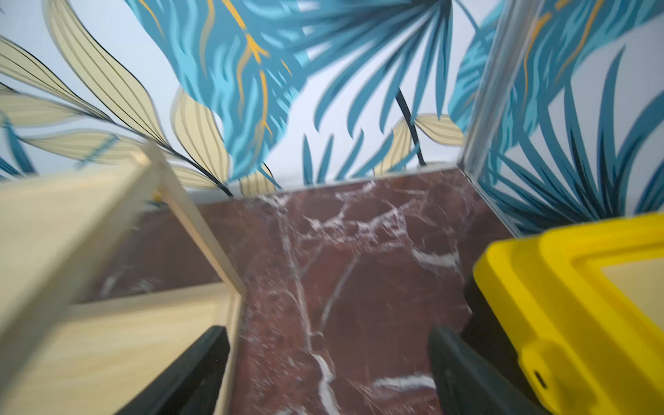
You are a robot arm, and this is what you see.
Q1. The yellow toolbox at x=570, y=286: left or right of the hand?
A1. right

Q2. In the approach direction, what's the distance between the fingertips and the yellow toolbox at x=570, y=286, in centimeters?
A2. 3 centimetres

